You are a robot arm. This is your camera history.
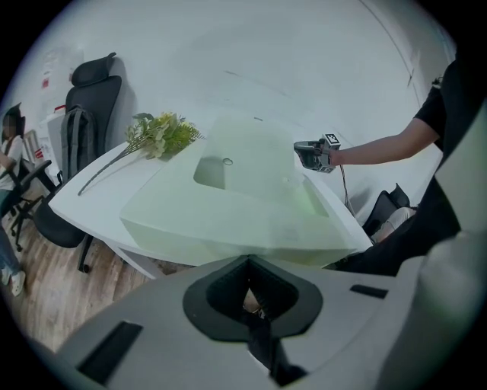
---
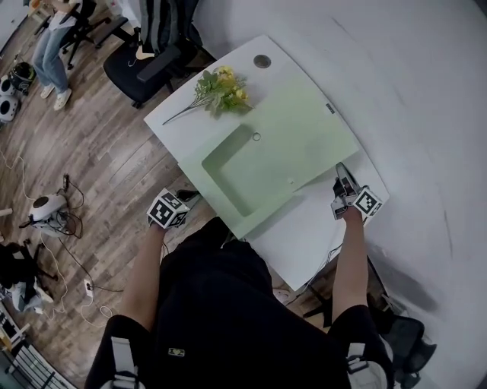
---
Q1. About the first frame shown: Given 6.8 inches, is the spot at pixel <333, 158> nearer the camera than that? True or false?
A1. false

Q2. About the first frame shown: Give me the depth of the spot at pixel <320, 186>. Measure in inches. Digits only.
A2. 20.1

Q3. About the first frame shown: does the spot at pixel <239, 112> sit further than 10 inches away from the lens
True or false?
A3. true

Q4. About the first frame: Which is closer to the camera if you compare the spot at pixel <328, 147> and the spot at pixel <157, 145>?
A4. spot at pixel <157, 145>

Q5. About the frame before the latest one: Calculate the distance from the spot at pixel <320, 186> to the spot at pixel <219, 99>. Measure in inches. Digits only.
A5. 25.6

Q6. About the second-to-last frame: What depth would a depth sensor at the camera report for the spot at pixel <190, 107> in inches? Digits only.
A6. 18.0

